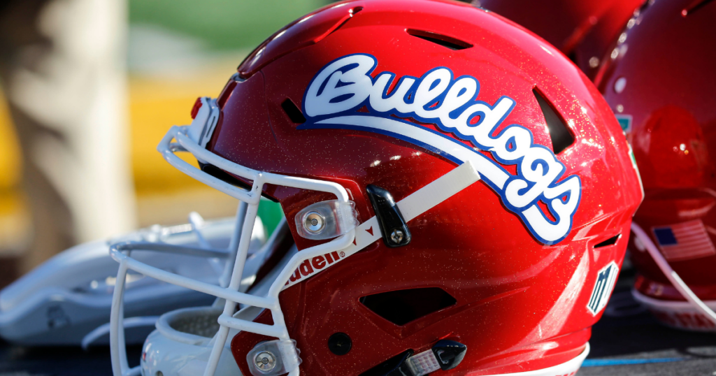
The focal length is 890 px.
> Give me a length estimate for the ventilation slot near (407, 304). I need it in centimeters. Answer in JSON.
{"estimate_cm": 6.3}
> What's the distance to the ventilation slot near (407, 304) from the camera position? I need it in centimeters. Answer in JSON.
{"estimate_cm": 61.3}
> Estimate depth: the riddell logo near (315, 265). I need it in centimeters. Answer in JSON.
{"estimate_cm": 58.3}
